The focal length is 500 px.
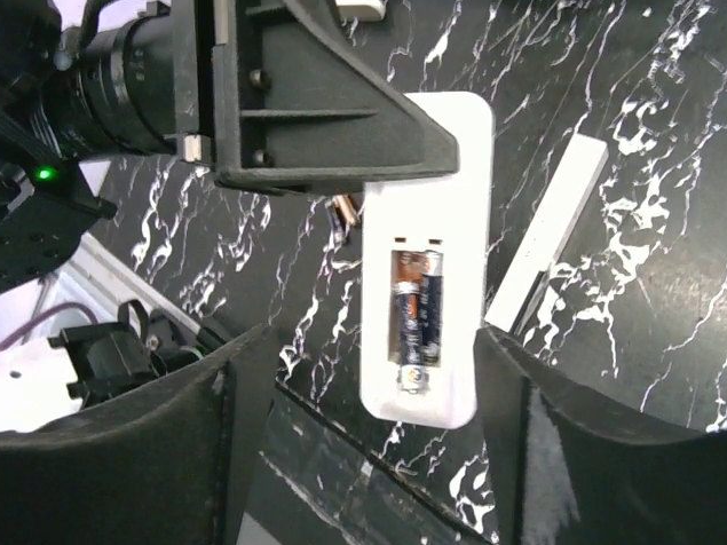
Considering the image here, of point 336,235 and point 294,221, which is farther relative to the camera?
point 294,221

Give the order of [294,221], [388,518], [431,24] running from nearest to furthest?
[388,518] → [431,24] → [294,221]

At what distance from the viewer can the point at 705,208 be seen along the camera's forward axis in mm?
325

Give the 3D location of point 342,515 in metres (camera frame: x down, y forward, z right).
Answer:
(0.215, 0.436, -0.018)

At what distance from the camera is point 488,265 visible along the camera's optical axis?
0.399 metres

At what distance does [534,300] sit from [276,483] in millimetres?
299

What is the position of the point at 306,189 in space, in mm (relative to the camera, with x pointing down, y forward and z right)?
(-35, 215, -24)

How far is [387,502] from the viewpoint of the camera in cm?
41.7

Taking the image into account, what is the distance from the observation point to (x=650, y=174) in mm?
345

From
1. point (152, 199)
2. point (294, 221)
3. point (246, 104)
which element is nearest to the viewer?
point (246, 104)

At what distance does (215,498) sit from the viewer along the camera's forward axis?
0.102 metres

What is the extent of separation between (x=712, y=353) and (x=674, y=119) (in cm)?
16.7

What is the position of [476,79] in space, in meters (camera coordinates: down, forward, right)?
(-0.166, 0.422, 0.098)

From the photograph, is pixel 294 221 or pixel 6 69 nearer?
pixel 6 69

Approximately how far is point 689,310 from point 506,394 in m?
0.290

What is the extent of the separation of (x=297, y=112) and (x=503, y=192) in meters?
0.258

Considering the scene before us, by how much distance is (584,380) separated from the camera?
1.153 ft

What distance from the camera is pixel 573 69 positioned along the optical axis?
0.382m

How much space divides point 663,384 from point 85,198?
36.8 cm

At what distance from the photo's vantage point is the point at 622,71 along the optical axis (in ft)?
1.191

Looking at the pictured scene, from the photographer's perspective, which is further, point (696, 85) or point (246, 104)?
point (696, 85)

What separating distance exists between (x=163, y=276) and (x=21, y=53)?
41.6 centimetres

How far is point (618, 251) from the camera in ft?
1.148
